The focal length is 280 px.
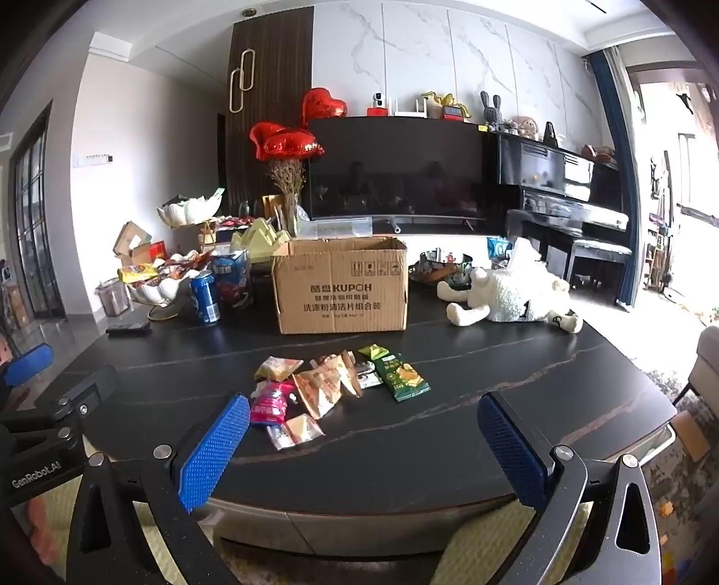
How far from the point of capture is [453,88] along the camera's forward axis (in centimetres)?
145.5

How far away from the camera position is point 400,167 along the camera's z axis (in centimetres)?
164.3

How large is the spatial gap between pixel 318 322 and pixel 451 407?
269 millimetres

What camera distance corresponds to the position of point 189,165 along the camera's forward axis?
2532mm

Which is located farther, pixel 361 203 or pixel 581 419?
pixel 361 203

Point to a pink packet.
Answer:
(270,407)

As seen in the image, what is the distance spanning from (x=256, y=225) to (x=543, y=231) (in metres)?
1.91

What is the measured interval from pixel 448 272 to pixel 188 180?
3345mm

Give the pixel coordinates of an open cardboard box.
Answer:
(341, 288)

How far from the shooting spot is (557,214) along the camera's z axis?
4.513 feet

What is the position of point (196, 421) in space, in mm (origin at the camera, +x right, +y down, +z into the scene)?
(-223, 148, 297)

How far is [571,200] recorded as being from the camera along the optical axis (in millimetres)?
1308

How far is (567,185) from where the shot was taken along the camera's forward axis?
4.952ft

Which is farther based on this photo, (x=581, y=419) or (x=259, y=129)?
(x=259, y=129)

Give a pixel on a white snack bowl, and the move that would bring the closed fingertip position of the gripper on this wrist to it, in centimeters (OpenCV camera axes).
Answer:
(157, 288), offset (-45.3, -8.4, 35.3)

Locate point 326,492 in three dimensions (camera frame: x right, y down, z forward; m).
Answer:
(-0.037, 0.178, 0.227)

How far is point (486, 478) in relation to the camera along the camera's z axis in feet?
0.75

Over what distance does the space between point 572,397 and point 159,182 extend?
3.31m

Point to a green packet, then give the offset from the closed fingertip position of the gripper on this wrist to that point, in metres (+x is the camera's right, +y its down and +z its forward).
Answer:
(402, 377), offset (0.052, 0.057, 0.245)

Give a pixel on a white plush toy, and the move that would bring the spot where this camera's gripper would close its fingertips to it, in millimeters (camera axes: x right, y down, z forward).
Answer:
[512, 297], offset (294, -61, 366)

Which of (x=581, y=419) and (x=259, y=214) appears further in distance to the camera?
(x=259, y=214)

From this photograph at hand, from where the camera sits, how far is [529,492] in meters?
0.06

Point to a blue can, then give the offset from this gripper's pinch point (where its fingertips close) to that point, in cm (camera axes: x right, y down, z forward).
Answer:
(205,299), offset (-33.1, -5.7, 38.0)
